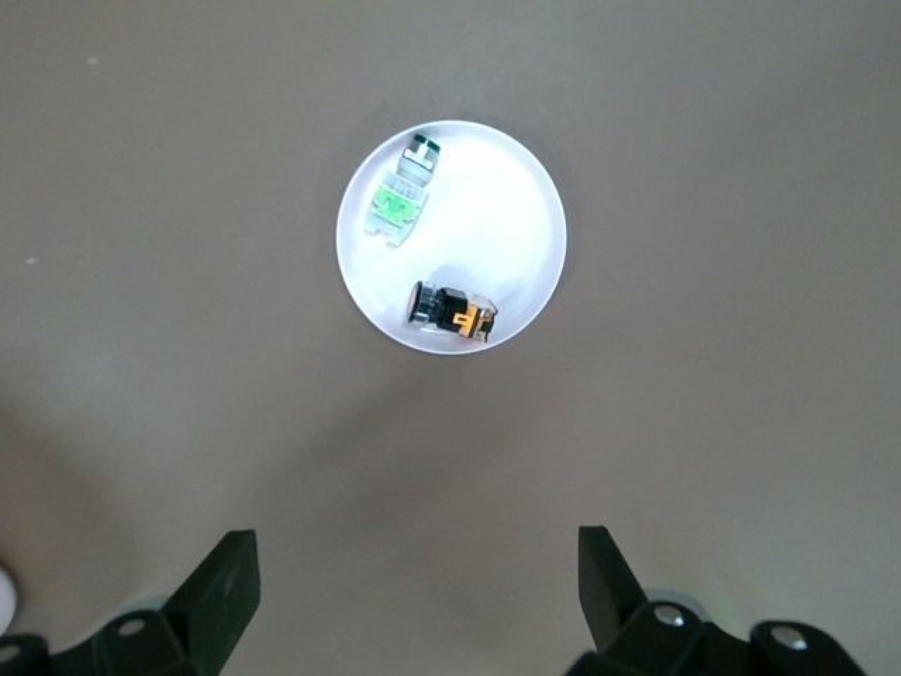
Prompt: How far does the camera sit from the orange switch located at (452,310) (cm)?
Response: Roughly 43.1cm.

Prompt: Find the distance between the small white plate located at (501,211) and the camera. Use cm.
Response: Roughly 44.5cm.

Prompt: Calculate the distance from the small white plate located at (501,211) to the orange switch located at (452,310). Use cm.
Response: Roughly 9.2cm.

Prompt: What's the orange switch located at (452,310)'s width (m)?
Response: Roughly 0.032m.

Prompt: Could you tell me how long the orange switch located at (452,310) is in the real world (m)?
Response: Roughly 0.069m.

